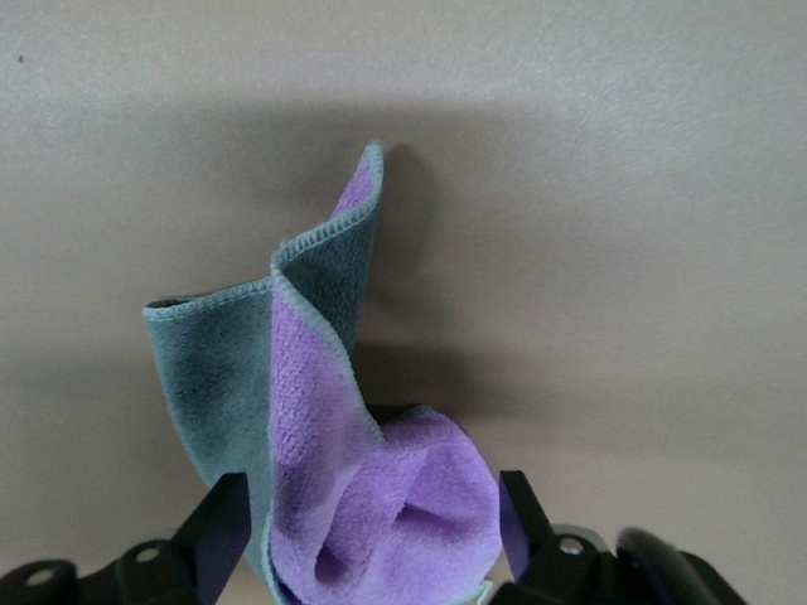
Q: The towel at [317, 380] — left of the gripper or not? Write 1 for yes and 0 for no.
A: 1
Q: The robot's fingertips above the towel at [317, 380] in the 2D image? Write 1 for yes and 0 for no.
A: 0.
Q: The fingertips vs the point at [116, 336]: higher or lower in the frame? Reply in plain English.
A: The fingertips are lower in the frame.
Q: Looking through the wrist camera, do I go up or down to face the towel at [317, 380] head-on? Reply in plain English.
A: That's a move up.
